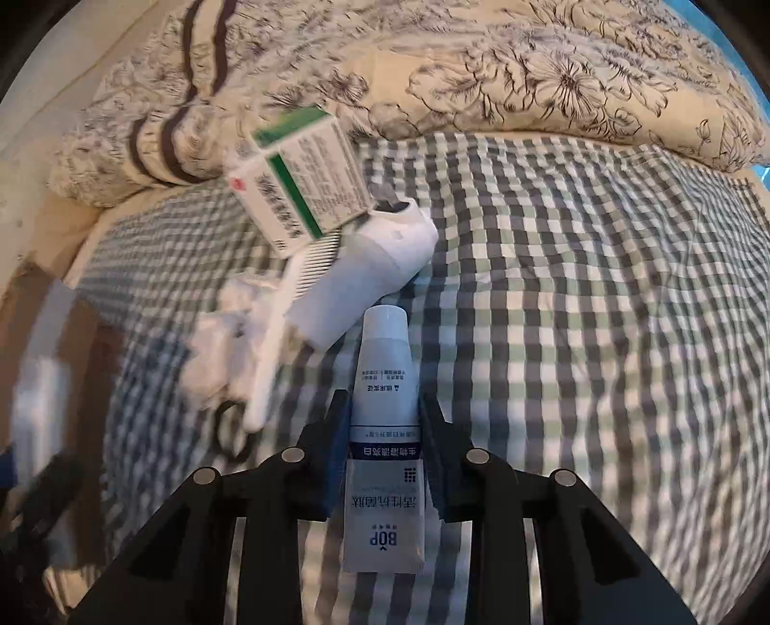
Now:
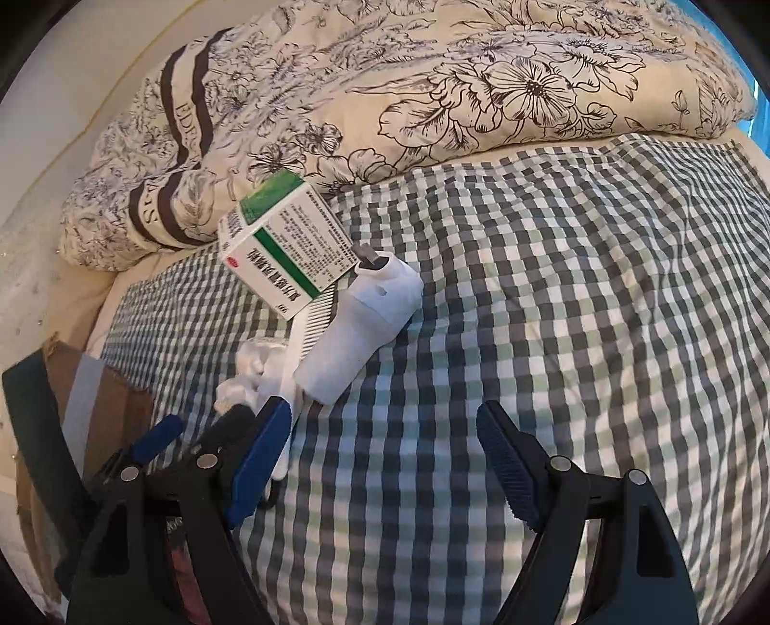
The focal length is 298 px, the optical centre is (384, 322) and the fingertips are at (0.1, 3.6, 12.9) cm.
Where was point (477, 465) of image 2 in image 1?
[479, 433]
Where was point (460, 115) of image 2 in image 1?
[492, 90]
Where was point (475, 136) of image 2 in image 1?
[502, 113]
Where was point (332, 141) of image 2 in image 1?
[357, 91]
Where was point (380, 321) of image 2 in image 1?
[391, 266]
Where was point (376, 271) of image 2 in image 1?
[394, 214]
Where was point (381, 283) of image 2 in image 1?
[398, 227]
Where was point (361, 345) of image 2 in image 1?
[366, 290]
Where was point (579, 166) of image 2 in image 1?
[600, 162]
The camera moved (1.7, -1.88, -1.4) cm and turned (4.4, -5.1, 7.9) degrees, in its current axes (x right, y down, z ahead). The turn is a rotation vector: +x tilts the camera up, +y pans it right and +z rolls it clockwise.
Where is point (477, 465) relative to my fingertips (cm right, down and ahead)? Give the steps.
Same point in image 1: (479, 433)
Lens distortion: large, but it mostly cancels out here
With the camera's turn undone = (479, 433) rotated by (-4.4, 5.1, -7.9) degrees = (530, 447)
Disparity in x = 530 - 477 = 53 px
Pixels from centre = 530 - 384 = 146 px
Depth = (focal length × move right - pixels from centre × move ahead) / disparity = (298 × 1.7 - 146 × (-1.4)) / 53 = (506.6 - (-204.4)) / 53 = 711 / 53 = 13.4 cm
Right of the camera ≈ 4.7 cm
Down from the camera ≈ 7.3 cm
Offset = (right, down, depth) - fingertips = (4.7, 7.3, 13.4) - (0.1, 3.6, 12.9) = (4.6, 3.7, 0.5) cm
Is that point where the fingertips would close? no
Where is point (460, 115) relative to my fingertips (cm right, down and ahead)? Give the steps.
Same point in image 1: (492, 90)
Lens distortion: too large to triangulate
Depth by eye ≈ 22.0 cm
Right of the camera ≈ 7.0 cm
Down from the camera ≈ -19.2 cm
Offset = (right, down, depth) - fingertips = (7.0, -19.2, 22.0) - (0.1, 3.6, 12.9) = (6.9, -22.8, 9.1) cm
Is that point where the fingertips would close? no
